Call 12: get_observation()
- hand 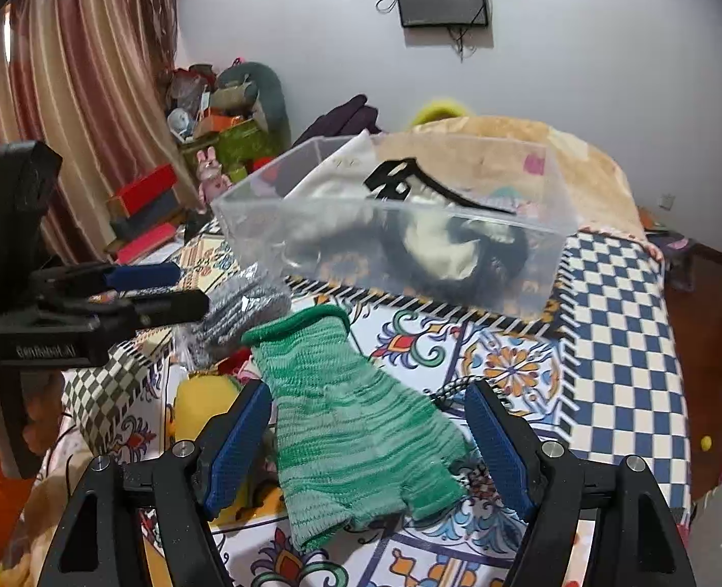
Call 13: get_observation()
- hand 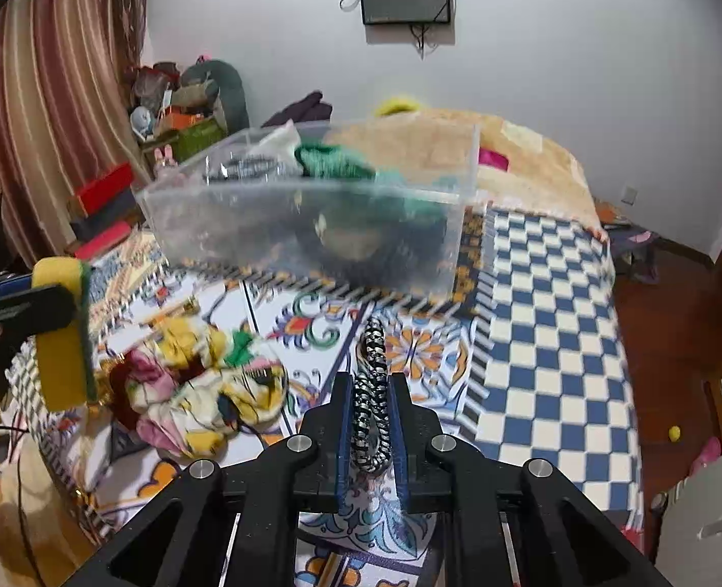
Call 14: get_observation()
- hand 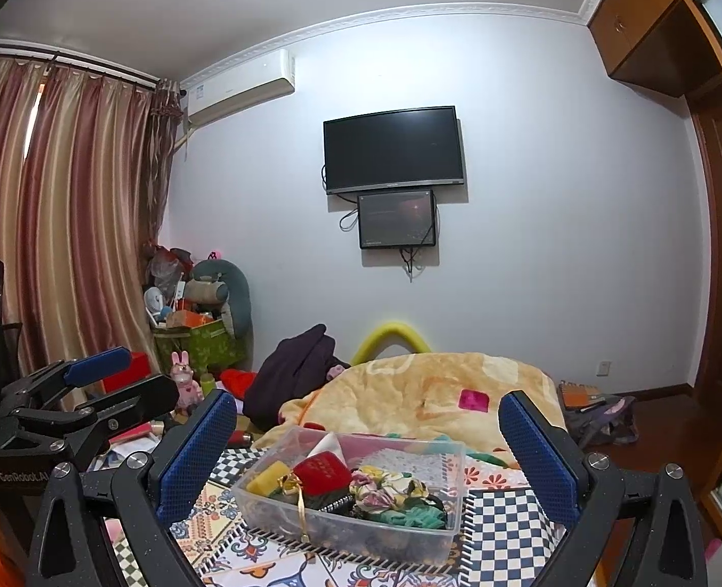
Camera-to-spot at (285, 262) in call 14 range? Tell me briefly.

About 1.839 m.

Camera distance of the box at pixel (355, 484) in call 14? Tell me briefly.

Close to 0.295 m.

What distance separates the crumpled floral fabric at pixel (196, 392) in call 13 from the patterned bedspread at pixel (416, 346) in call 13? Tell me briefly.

Roughly 0.116 m.

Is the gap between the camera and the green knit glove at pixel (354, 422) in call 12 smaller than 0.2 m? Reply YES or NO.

YES

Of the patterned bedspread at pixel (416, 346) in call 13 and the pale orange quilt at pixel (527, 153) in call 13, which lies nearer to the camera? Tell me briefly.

Closer: the patterned bedspread

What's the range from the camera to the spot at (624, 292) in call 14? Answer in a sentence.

That's 1.325 m.

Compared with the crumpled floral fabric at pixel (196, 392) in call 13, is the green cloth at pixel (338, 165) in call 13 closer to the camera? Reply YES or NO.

NO

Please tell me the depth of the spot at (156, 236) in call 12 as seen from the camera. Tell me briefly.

Roughly 0.839 m from the viewpoint.

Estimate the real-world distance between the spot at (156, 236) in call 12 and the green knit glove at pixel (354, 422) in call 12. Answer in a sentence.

They're about 1.000 m apart.

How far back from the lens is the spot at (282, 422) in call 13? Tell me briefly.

Maybe 0.138 m.

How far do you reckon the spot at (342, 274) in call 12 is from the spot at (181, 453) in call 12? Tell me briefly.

0.177 m

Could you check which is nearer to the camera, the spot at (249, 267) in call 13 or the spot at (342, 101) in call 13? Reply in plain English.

The spot at (249, 267) in call 13, by the look of it.

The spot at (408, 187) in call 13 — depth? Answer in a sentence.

It's 0.144 m away.

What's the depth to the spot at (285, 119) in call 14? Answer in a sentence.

The spot at (285, 119) in call 14 sits about 1.707 m away.

